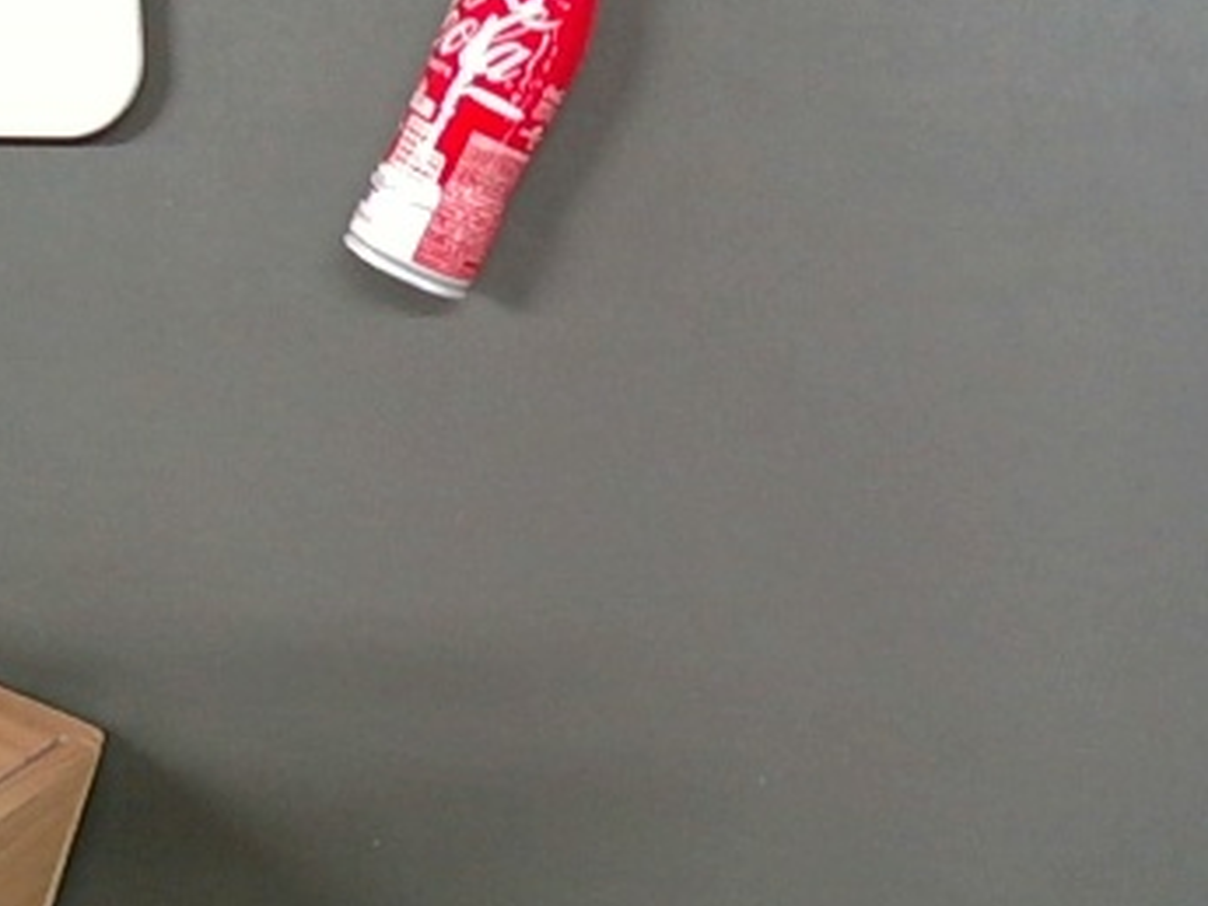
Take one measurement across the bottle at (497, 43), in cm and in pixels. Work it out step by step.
Physical size: about 5.1 cm
Edges: (445, 18), (570, 79)
Apparent size = sqrt((570 - 445)^2 + (79 - 18)^2) = 139 px
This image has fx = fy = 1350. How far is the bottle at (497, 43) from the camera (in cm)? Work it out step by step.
Distance from the camera = focal length * physical size / apparent size = 1350 * 5.1 / 139 = 49.5 cm
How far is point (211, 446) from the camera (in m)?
0.583
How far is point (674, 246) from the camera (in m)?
0.552
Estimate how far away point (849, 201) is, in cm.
54.2
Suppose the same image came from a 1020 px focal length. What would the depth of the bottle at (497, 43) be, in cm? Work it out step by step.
Distance from the camera = focal length * physical size / apparent size = 1020 * 5.1 / 139 = 37.4 cm
